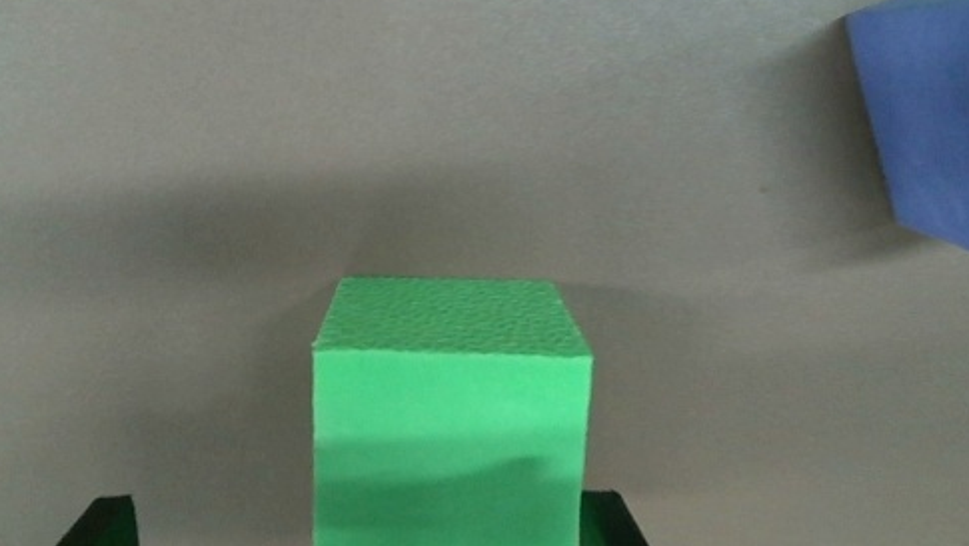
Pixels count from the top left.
Query: When the small matte green foam cube at pixel (452, 385) and the blue foam cube at pixel (950, 55) are slid together sideways, which edge of the small matte green foam cube at pixel (452, 385) makes contact, right or left?
Result: Right.
Query: To push the blue foam cube at pixel (950, 55) toward the small matte green foam cube at pixel (452, 385), which side of the blue foam cube at pixel (950, 55) does my hand go on, right or left, from the camera's view?
Result: Right.
